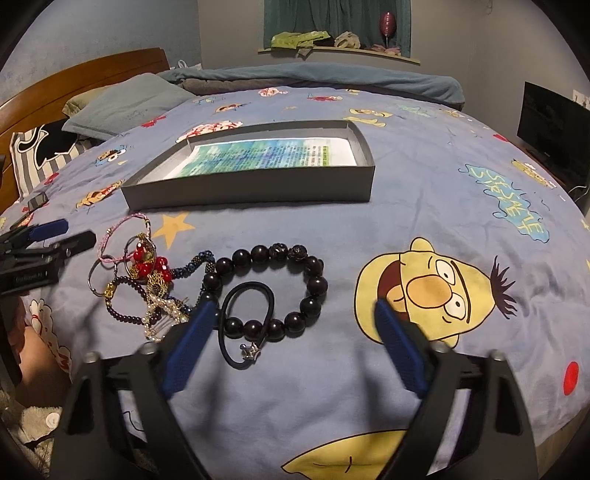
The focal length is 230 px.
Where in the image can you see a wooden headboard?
(74, 85)

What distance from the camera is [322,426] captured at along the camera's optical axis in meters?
0.103

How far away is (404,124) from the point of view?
44.6 centimetres

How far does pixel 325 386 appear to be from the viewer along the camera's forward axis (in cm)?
11.9

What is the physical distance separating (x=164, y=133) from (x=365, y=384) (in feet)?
2.280

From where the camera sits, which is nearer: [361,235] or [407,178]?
[361,235]

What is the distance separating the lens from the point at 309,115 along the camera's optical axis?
500 millimetres

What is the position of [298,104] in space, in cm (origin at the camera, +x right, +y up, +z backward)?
(2.2, 44.5, -63.8)

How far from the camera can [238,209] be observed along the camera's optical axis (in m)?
0.213

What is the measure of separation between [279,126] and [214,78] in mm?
1117

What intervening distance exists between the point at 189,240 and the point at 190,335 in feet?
0.459

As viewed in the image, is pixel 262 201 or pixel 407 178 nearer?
pixel 262 201

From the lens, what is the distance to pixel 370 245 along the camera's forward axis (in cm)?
16.7

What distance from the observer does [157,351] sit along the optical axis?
0.063 meters

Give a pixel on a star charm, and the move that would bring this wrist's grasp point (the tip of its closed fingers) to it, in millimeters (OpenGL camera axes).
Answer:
(249, 352), offset (-28, -34, -3)

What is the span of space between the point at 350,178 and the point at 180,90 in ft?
4.398

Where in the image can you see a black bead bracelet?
[266, 291]

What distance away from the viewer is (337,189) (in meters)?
0.194

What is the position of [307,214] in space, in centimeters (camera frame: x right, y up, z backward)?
(1.4, 2.4, -19.5)

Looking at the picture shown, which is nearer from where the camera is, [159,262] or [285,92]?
[159,262]
